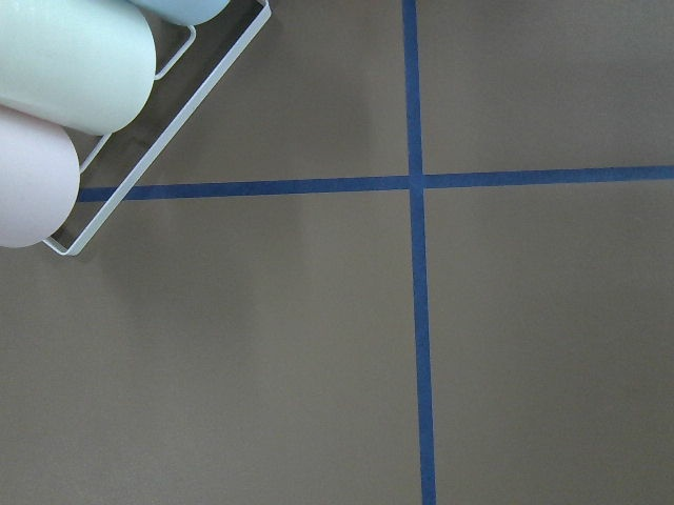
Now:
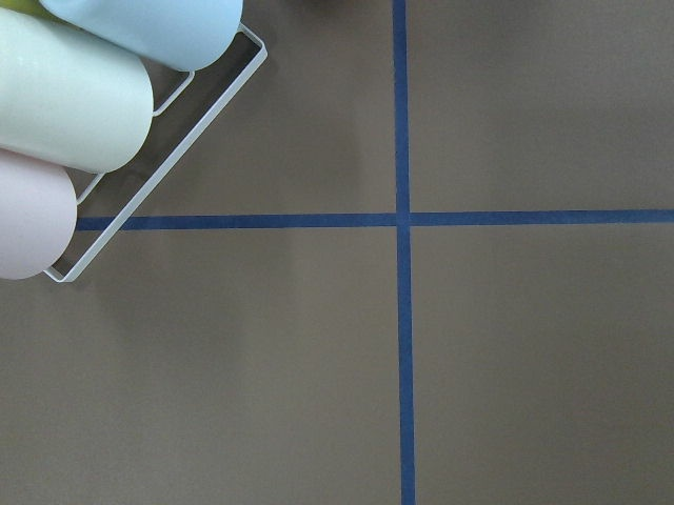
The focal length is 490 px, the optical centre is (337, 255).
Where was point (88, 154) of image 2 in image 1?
[90, 111]
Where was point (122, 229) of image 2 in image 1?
[126, 199]
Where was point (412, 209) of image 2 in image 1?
[425, 171]
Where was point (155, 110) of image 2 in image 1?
[156, 74]
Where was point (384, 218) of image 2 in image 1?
[397, 181]
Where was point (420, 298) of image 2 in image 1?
[436, 262]
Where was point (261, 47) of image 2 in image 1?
[265, 5]
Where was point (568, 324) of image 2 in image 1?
[588, 285]
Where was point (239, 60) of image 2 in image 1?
[242, 18]
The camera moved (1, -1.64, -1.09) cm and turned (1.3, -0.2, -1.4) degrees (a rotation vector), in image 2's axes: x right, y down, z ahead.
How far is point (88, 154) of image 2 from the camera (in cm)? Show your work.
In image 1: (90, 111)
Lens distortion: small
With the camera's turn undone = (90, 111) rotated by (-1.3, 0.2, 1.4) degrees = (97, 117)
Shift in y = 117 − 154 = -37 px
Pixels from centre = 117 − 255 = -138 px
Depth = (focal length × move down − pixels from centre × move ahead) ÷ shift = (490 × (-1.64) − (-138) × (-1.09)) ÷ (-37) = (-803.6 − 150.42) ÷ (-37) = -954.02 ÷ (-37) = 25.8 cm
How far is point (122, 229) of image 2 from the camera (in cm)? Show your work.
In image 1: (126, 199)
Lens distortion: small
With the camera's turn undone = (126, 199) rotated by (-1.3, 0.2, 1.4) degrees = (130, 205)
Shift in y = 205 − 229 = -24 px
Pixels from centre = 205 − 255 = -50 px
Depth = (focal length × move down − pixels from centre × move ahead) ÷ shift = (490 × (-1.64) − (-50) × (-1.09)) ÷ (-24) = (-803.6 − 54.5) ÷ (-24) = -858.1 ÷ (-24) = 35.8 cm
